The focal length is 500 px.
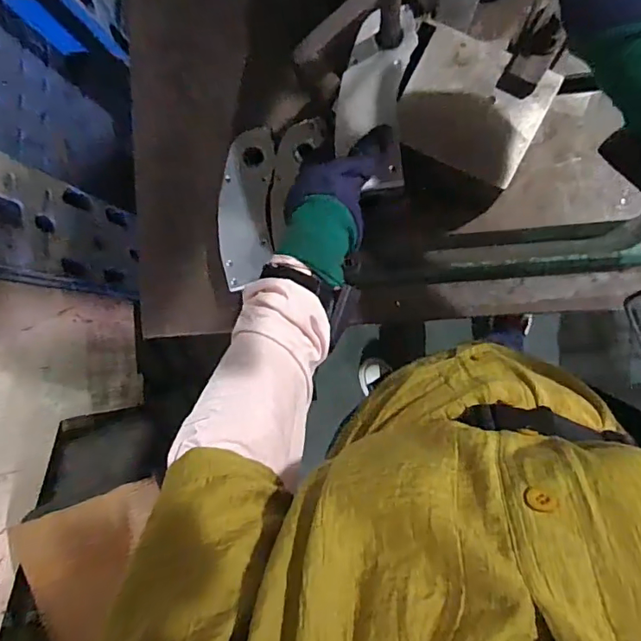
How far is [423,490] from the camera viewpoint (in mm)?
240

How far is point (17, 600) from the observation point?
0.824m

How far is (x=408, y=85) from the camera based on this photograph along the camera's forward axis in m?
0.472

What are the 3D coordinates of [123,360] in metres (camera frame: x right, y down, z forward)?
(-0.474, 0.096, 1.200)

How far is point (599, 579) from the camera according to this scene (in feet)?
0.649

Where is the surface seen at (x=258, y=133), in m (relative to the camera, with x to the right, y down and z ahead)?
(-0.070, -0.211, 0.564)

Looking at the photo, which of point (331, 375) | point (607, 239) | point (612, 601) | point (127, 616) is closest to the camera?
point (612, 601)

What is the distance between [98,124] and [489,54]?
2.684 ft

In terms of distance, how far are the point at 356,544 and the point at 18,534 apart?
2.777ft

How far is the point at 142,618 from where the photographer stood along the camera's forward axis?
0.842 feet

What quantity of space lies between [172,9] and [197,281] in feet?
1.205

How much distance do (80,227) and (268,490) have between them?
61.0 centimetres

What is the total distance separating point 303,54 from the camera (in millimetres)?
476

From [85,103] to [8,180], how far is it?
420mm

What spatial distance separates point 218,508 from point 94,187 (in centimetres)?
88.5

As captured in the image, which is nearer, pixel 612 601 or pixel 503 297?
pixel 612 601

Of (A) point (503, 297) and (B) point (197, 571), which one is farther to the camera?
(A) point (503, 297)

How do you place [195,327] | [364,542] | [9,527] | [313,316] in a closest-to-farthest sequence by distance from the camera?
[364,542], [313,316], [195,327], [9,527]

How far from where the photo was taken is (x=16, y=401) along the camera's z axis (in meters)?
0.867

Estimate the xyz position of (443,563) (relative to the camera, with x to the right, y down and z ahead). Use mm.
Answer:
(52, 103, 212)

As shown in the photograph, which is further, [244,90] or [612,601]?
[244,90]

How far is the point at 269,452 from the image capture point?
383 mm

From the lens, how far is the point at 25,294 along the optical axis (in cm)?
92.1
